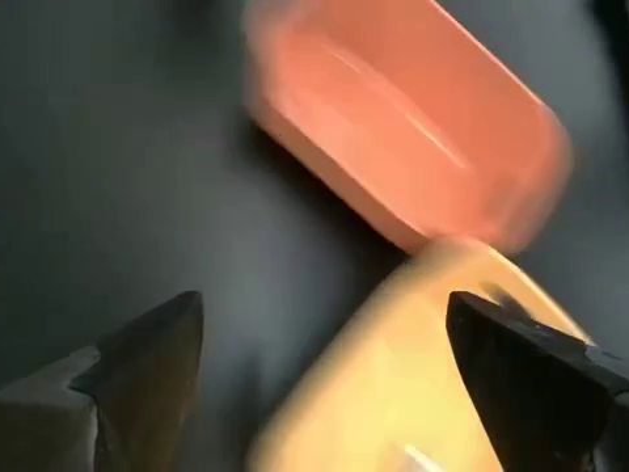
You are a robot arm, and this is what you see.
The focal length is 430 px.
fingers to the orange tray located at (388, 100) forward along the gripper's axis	7.7in.
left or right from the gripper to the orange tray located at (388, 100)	Right.
